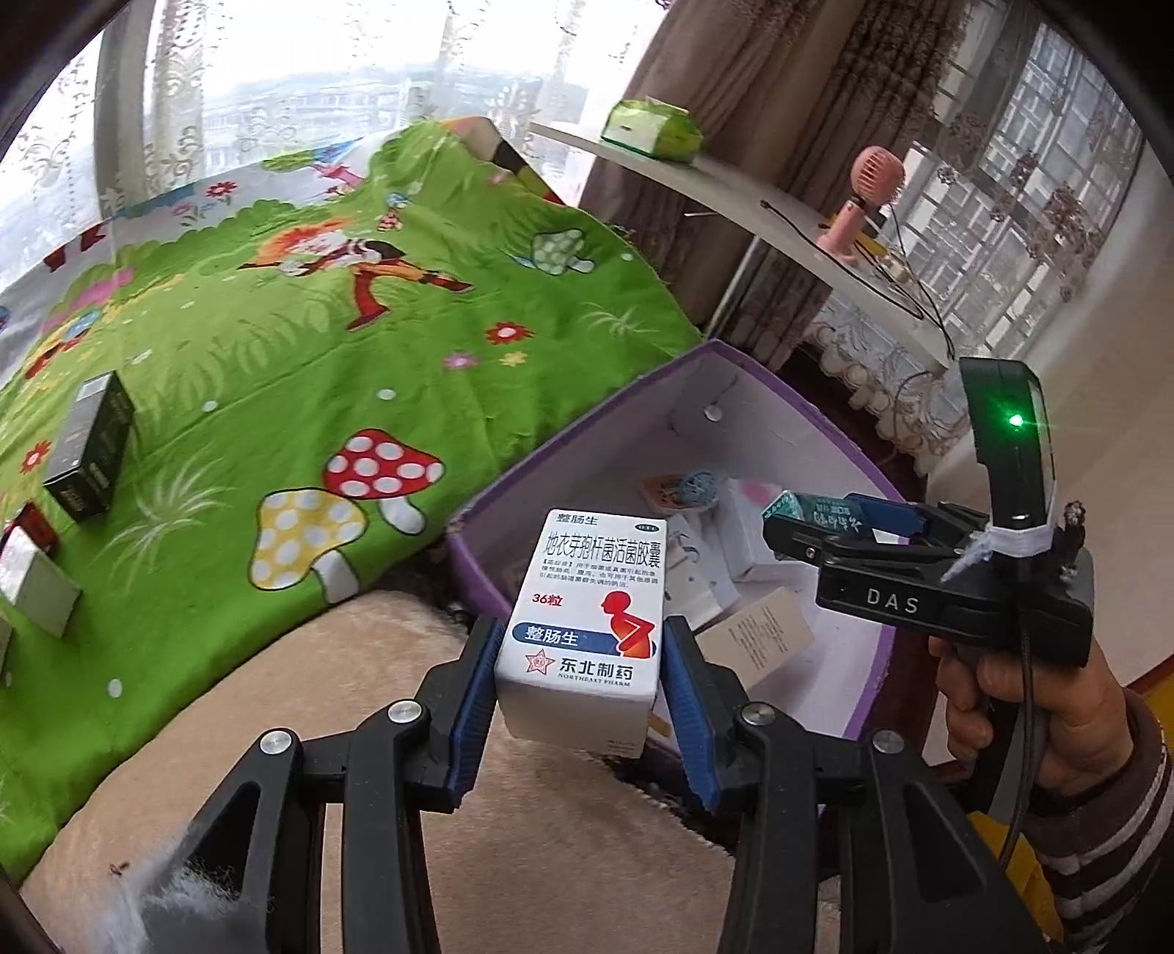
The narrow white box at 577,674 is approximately 38 mm in width.
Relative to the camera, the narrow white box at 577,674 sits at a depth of 101 mm.
